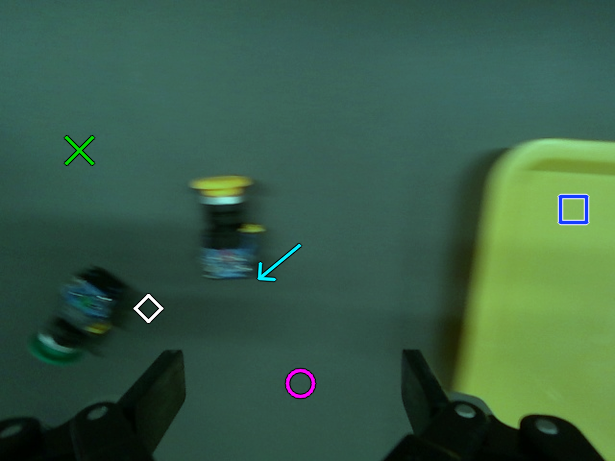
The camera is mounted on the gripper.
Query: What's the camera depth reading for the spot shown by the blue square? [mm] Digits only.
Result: 303
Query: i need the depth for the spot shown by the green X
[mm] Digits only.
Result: 300
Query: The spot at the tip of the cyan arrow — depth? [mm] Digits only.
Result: 322
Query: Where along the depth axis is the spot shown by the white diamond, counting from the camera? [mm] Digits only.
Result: 329
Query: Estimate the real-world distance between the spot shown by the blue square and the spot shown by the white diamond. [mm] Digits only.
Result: 371
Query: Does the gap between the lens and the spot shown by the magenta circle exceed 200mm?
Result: yes
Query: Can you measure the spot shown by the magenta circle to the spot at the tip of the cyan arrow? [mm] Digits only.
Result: 109
